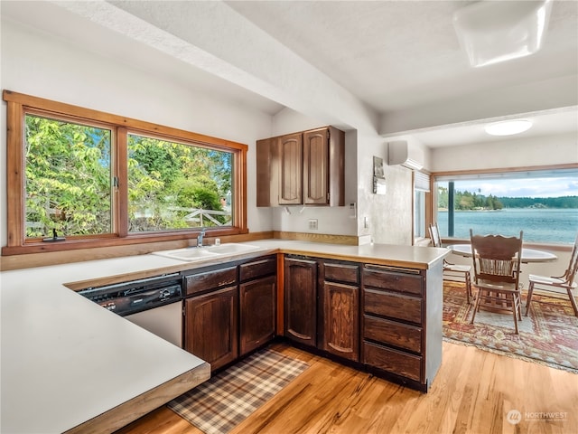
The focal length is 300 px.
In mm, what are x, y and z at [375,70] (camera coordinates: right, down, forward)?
(690, -1174, 2400)

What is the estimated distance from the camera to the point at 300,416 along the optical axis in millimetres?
1834

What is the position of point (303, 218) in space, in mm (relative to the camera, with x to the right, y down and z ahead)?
(168, 15, 3387)

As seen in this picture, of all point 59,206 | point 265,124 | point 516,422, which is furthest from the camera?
point 265,124

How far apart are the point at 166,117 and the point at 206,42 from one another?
1.19m

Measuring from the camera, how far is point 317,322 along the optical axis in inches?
99.4

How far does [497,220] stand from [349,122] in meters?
3.84

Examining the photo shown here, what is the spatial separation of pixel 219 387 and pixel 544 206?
5269 millimetres

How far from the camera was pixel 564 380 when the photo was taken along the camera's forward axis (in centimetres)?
219

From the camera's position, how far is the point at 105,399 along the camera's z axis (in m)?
0.55

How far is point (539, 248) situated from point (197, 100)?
5188 millimetres

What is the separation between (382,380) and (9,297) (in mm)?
2262

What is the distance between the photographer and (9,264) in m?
1.80

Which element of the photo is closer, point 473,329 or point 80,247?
point 80,247

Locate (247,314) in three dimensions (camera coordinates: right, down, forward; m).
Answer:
(-0.34, 0.79, 2.45)

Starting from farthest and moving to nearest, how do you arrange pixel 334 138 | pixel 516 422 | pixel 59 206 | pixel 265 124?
pixel 265 124 > pixel 334 138 > pixel 59 206 > pixel 516 422

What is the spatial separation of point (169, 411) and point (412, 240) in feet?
12.1

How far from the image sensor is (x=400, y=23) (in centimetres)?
182

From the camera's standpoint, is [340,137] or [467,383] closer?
[467,383]

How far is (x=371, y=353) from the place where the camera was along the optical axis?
225cm

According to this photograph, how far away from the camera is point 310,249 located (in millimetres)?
2623

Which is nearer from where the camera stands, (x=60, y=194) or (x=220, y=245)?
(x=60, y=194)

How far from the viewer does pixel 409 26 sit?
1846mm
